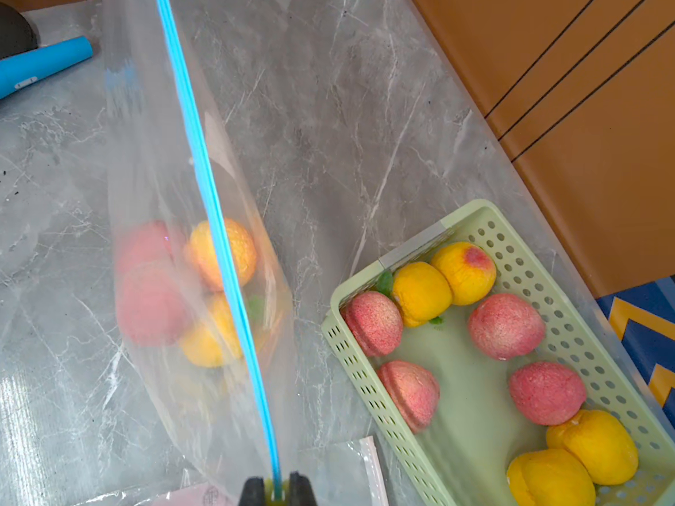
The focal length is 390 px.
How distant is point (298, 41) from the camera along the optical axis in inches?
21.54

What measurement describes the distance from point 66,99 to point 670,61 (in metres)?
0.626

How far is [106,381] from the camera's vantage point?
0.334 meters

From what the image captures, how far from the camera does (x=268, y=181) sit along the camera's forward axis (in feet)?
1.504

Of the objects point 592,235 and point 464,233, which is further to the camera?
point 592,235

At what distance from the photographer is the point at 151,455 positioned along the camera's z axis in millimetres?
325

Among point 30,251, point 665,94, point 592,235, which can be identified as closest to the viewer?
point 30,251

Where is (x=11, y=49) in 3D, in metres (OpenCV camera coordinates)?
(-0.374, -0.218, 0.403)

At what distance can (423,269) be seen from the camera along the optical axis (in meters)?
0.405

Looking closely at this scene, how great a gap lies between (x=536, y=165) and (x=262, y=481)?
1.921 feet

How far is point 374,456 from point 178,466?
185 millimetres

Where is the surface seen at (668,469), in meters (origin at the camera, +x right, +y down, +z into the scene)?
(0.292, 0.184, 0.388)

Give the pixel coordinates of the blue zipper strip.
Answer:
(209, 193)

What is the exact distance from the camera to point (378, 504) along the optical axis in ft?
1.208

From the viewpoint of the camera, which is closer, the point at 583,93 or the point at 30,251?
the point at 30,251

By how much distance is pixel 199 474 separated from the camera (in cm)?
33.0

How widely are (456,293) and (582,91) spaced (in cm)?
27.1

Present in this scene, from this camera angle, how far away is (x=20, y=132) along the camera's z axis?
1.282ft

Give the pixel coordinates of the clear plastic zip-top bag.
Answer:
(151, 139)
